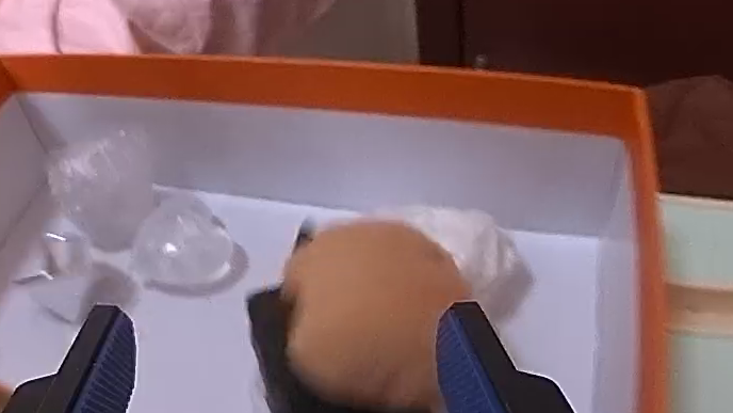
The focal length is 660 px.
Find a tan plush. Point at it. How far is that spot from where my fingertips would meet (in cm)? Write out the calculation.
Where the fingertips would meet: pixel (288, 329), depth ≈ 12.9 cm
Tan plush: pixel (370, 291), depth ≈ 14.7 cm
Forward = object depth − fingertip depth = 14.7 − 12.9 = 1.8 cm
Right of the fingertips ≈ 1.9 cm
Down from the fingertips ≈ -0.4 cm
Straight-line distance = √(forward² + right² + down²) = √(1.8² + 1.9² + (-0.4)²) = 2.6 cm
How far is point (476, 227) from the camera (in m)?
0.186
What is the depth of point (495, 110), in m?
0.188
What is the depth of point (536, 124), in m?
0.186
